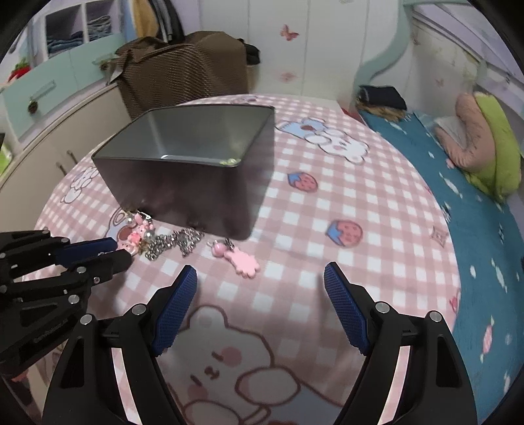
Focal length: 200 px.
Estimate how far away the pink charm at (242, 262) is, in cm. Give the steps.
Physical size ≈ 2.5 cm
Endpoints: (232, 249), (254, 276)
Size in pixels = √((254 - 232)² + (276 - 249)²) = 35 px
Distance from the camera = focal length × physical size / size in pixels = 200 × 2.5 / 35 = 14.3 cm
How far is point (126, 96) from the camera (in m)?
0.713
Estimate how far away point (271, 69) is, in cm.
117.3
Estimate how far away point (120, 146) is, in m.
0.157
